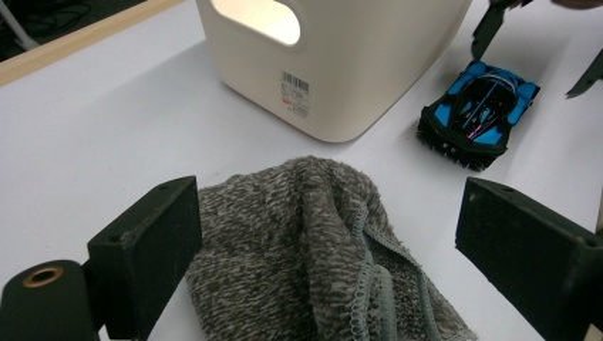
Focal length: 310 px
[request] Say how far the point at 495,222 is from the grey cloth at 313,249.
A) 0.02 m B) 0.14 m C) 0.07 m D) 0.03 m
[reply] C) 0.07 m
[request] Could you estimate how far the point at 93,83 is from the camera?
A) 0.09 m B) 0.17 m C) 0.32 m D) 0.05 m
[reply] C) 0.32 m
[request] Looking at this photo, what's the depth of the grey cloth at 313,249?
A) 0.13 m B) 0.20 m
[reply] A) 0.13 m
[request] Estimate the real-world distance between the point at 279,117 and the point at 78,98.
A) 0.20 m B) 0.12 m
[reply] A) 0.20 m
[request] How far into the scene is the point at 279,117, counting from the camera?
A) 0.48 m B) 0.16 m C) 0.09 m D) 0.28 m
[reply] D) 0.28 m
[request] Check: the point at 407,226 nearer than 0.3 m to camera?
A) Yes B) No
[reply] A) Yes
